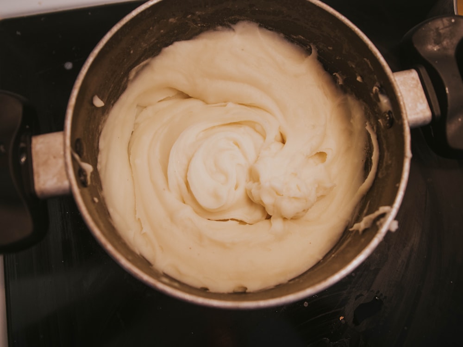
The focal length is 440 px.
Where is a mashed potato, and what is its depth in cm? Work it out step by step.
Pixel: (233, 160)
Edge pixels: (107, 205), (363, 112)
Apparent size = sqrt((363 - 107)**2 + (205 - 112)**2) = 272 px
Physical size ~ 17.5 cm
Distance = focal length * physical size / apparent size = 440 * 17.5 / 272 = 28.3 cm
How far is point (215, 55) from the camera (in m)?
0.29
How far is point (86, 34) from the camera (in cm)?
30.8
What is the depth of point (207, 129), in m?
0.30
